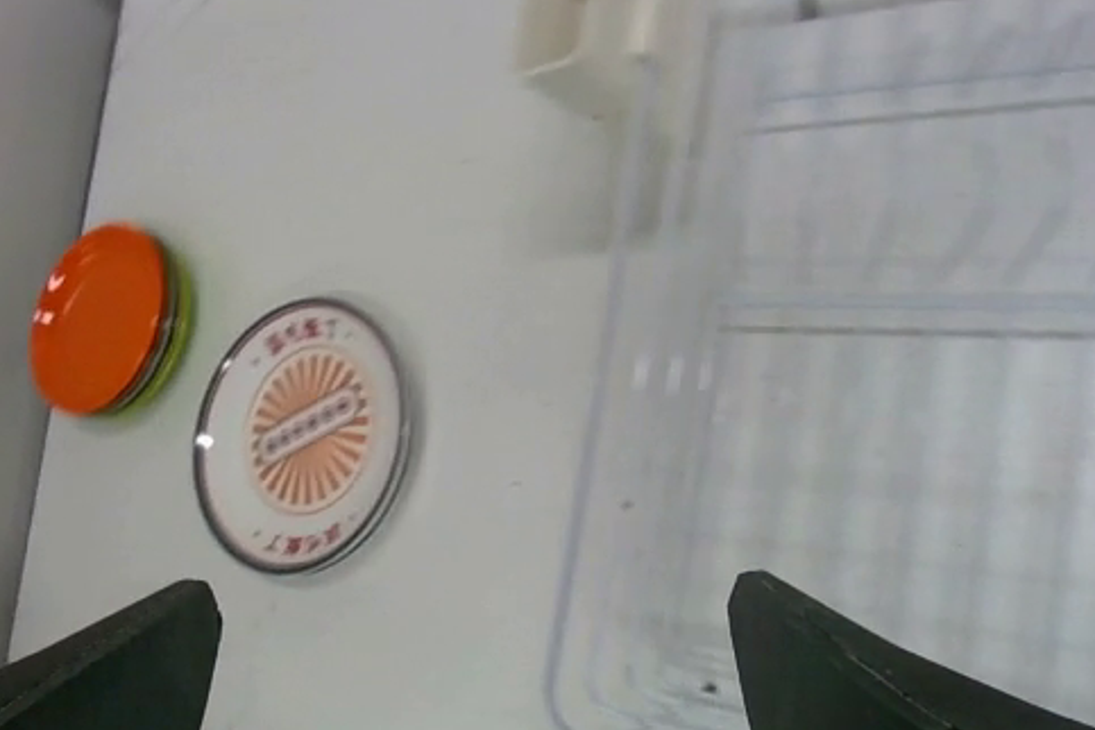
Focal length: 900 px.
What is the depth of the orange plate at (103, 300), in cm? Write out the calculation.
Actual size ≈ 14.7 cm
Edge pixels: (74, 411), (121, 226)
Apparent size = √((121 - 74)² + (411 - 226)²) = 191 px
Depth = focal length × actual size / apparent size = 900 × 14.7 / 191 = 69.3 cm
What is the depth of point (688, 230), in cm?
48.9
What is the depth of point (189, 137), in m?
0.71
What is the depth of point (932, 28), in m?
0.44
